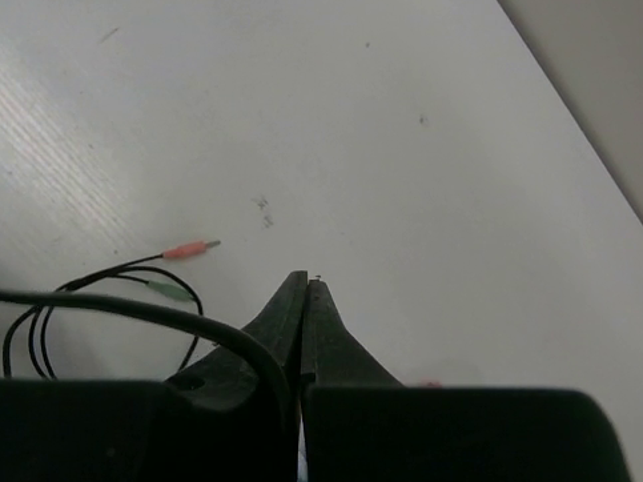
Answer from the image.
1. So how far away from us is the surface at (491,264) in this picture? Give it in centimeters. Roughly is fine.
The surface at (491,264) sits about 49 centimeters away.
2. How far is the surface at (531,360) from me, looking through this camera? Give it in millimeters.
Roughly 504 millimeters.
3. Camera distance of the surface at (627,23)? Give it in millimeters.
416 millimeters or so.
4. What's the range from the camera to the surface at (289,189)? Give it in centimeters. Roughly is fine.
Depth: 42 centimeters.
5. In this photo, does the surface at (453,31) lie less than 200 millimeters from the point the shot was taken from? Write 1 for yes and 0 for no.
0
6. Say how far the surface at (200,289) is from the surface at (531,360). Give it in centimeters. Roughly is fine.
They're about 32 centimeters apart.
